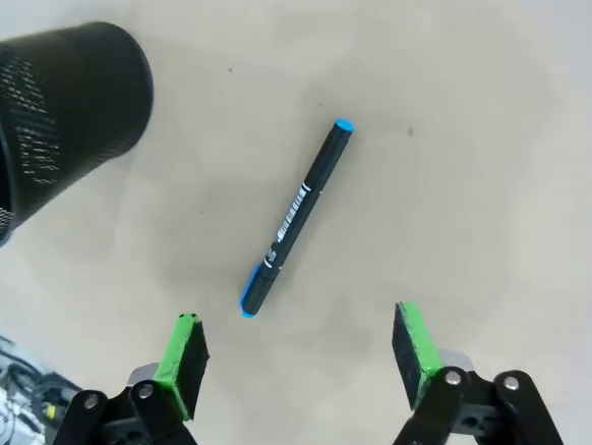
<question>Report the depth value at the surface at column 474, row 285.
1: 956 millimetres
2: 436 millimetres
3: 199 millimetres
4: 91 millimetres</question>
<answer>3</answer>
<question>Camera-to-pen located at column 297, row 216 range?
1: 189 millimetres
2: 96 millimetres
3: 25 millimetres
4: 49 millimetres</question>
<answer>1</answer>
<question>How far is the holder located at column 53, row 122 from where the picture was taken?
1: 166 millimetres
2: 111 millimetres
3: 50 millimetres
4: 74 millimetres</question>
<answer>2</answer>
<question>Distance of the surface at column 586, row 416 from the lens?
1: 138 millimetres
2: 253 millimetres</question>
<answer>2</answer>
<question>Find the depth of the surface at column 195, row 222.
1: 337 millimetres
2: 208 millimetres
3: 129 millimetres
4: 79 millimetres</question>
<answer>2</answer>
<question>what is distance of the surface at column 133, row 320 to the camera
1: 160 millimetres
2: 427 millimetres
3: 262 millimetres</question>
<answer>3</answer>
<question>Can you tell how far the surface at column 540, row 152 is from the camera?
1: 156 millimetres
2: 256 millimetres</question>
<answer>1</answer>
